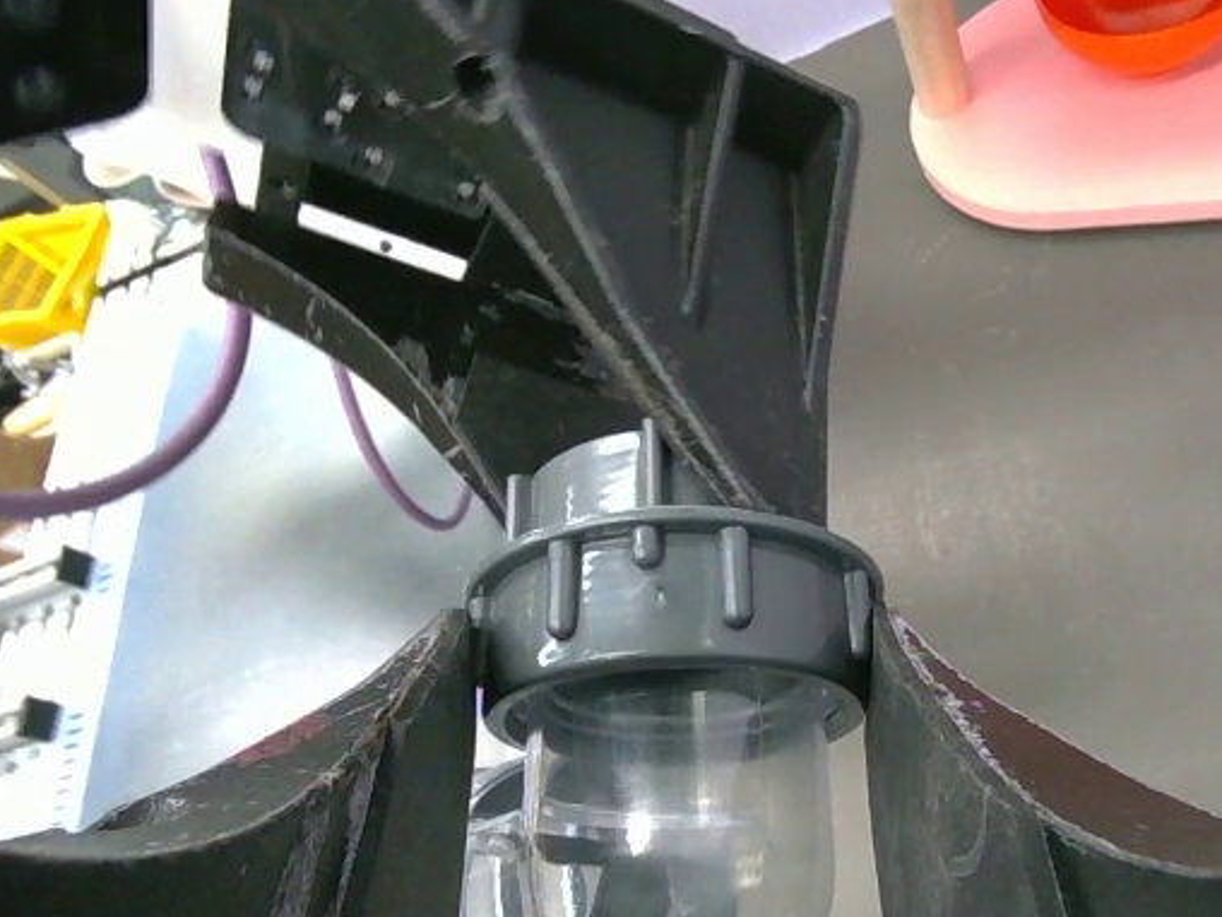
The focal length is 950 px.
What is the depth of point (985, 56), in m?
0.554
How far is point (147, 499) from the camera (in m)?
0.747
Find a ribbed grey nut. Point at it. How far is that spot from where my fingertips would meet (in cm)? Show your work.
Where the fingertips would meet: at (683, 629), depth: about 14.9 cm
Ribbed grey nut: at (624, 571), depth: about 12.6 cm
Ahead = object depth - fingertip depth = 12.6 - 14.9 = -2.3 cm
Right of the fingertips: about -0.7 cm
Down from the fingertips: about -1.1 cm
Total distance = sqrt(ahead^2 + right^2 + down^2) = sqrt((-2.3)^2 + (-0.7)^2 + (-1.1)^2) = 2.6 cm
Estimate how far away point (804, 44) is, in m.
0.670
